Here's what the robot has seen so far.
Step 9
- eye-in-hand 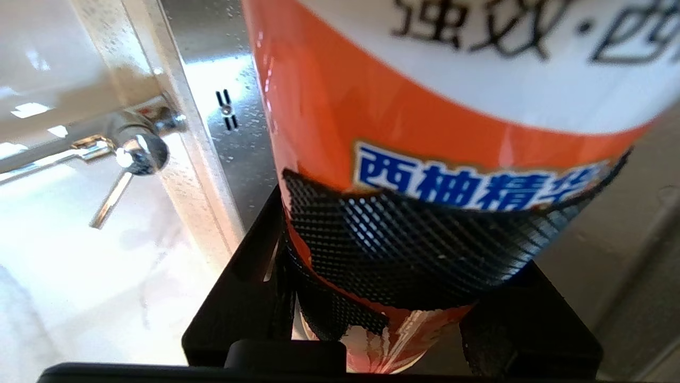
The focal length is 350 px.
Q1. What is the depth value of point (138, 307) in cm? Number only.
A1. 57.9

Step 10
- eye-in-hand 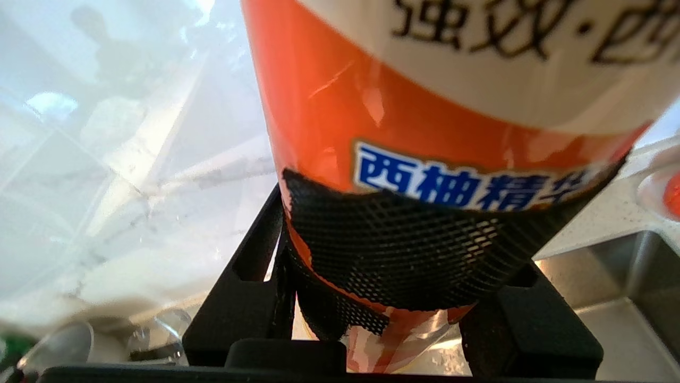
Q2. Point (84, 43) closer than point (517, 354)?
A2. Nope.

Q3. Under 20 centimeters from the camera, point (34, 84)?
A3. Nope.

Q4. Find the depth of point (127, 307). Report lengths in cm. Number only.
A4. 77.3

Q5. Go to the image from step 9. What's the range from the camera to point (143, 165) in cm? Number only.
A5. 33.5

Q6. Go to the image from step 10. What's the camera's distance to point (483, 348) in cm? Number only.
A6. 8.7

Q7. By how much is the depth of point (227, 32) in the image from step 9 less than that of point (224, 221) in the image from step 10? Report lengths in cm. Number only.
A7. 23.9

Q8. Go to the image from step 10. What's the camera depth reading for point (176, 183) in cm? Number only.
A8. 52.9

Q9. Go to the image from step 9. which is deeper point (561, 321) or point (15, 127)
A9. point (15, 127)

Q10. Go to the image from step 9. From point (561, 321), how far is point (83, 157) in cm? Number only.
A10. 42.4

